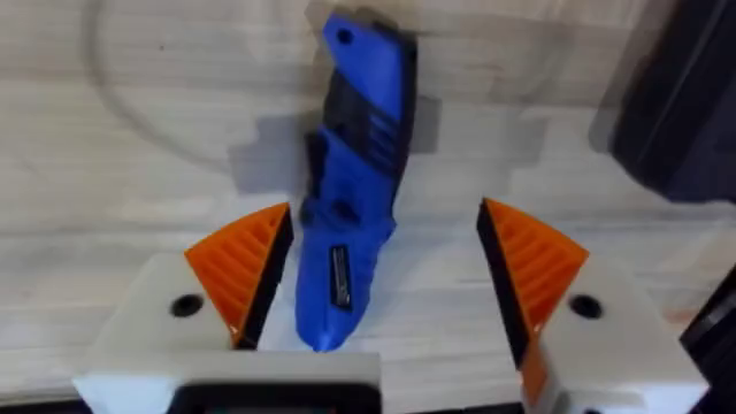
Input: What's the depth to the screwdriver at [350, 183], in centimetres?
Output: Around 21.4 centimetres.
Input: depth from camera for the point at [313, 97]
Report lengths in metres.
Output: Roughly 0.227 metres.
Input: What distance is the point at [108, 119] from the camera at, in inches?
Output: The point at [108, 119] sits about 8.4 inches away.
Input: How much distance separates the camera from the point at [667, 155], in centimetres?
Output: Roughly 23.2 centimetres from the viewpoint.
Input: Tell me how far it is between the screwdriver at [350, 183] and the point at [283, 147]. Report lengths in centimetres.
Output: The distance is about 5.1 centimetres.
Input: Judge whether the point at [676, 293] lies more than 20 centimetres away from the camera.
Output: Yes.
